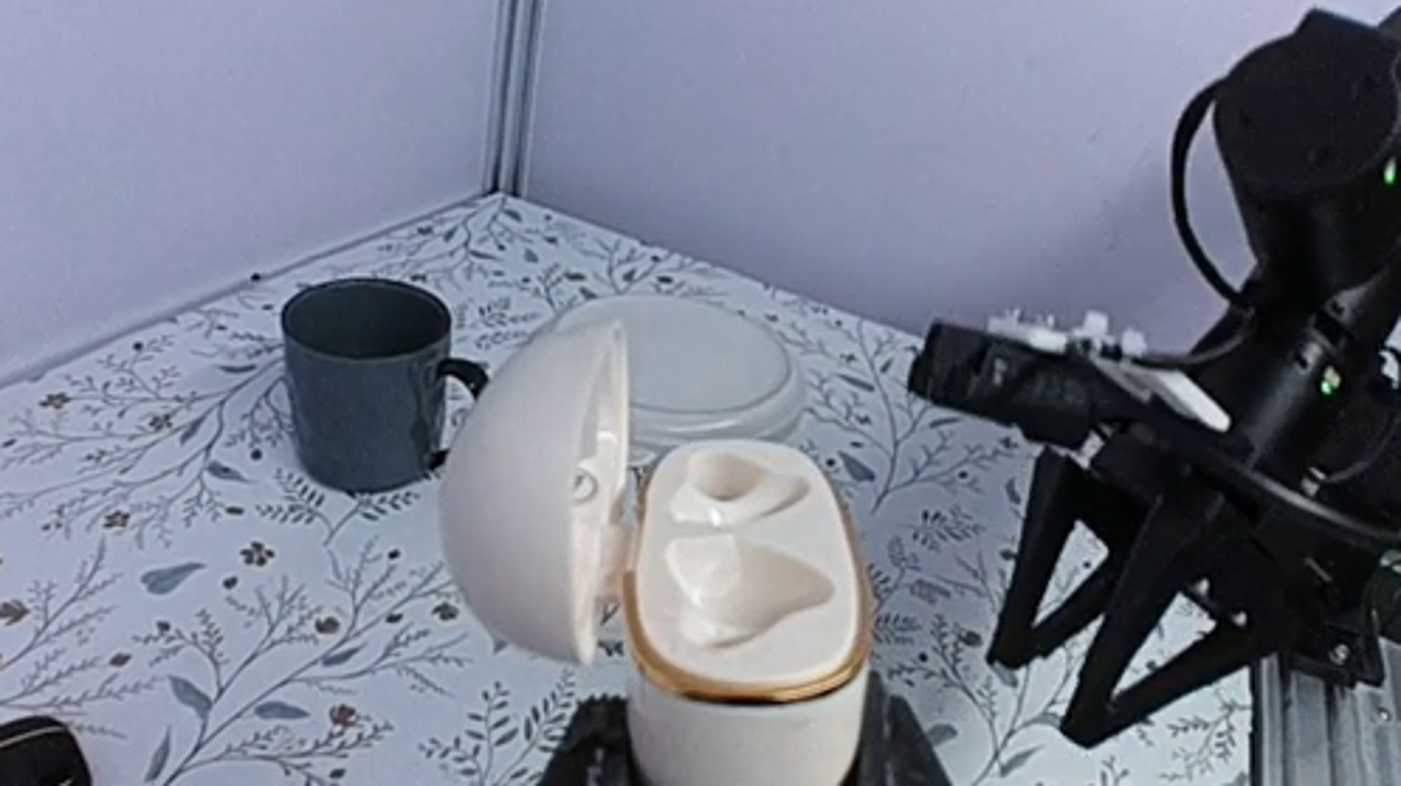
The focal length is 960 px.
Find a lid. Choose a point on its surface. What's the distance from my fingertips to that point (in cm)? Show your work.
Where the fingertips would meet: pixel (741, 738), depth ≈ 9.4 cm
Lid: pixel (537, 469), depth ≈ 7.9 cm
Forward = object depth − fingertip depth = 7.9 − 9.4 = -1.5 cm
Right of the fingertips ≈ -1.7 cm
Down from the fingertips ≈ -3.3 cm
Straight-line distance = √(forward² + right² + down²) = √((-1.5)² + (-1.7)² + (-3.3)²) = 4.0 cm
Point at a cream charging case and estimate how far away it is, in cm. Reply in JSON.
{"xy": [737, 587], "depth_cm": 8.2}
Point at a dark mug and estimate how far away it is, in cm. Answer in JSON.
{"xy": [348, 378], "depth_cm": 43.4}
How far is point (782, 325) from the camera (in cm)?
75.2
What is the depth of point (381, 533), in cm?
44.7
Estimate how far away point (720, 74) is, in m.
0.83
